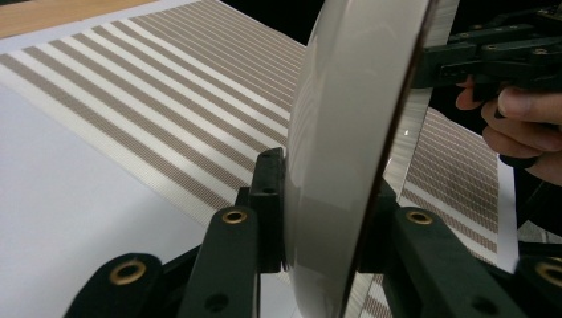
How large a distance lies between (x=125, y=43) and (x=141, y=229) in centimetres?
22.2

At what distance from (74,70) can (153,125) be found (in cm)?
9.7

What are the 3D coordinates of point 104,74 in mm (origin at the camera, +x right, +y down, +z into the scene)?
(-165, -79, 266)

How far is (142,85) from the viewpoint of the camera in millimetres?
270

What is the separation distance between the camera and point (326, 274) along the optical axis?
0.069m

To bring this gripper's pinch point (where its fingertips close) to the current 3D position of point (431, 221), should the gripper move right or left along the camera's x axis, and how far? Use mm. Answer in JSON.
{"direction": "right", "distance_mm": 29}

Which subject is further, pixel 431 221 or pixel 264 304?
pixel 264 304

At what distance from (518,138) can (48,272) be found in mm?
316

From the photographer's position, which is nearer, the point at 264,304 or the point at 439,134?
the point at 264,304

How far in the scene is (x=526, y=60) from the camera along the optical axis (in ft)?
0.523

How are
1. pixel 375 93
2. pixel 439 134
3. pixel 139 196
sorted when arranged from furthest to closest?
pixel 439 134 > pixel 139 196 > pixel 375 93

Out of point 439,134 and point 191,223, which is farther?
point 439,134

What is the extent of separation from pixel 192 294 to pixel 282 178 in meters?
0.049

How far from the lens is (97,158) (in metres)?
0.210

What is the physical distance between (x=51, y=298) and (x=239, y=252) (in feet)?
0.503

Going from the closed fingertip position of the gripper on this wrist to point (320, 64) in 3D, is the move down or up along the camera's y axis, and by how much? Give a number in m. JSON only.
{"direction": "up", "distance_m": 0.028}

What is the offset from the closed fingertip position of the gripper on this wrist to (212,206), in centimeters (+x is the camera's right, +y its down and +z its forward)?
(-5.9, 2.6, 9.4)

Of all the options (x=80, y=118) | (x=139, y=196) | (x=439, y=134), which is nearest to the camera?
(x=139, y=196)

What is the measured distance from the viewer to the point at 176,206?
201 mm

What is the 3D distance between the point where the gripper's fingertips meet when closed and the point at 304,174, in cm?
4.8

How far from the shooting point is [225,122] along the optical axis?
266 mm

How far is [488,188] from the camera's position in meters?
0.299

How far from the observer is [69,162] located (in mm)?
203

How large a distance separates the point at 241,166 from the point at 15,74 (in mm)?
207

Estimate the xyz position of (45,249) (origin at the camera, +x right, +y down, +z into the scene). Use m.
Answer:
(-0.136, 0.052, 0.164)

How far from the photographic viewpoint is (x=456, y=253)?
0.200ft

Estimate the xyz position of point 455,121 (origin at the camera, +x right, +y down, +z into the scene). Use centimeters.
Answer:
(22.7, -5.0, 37.3)
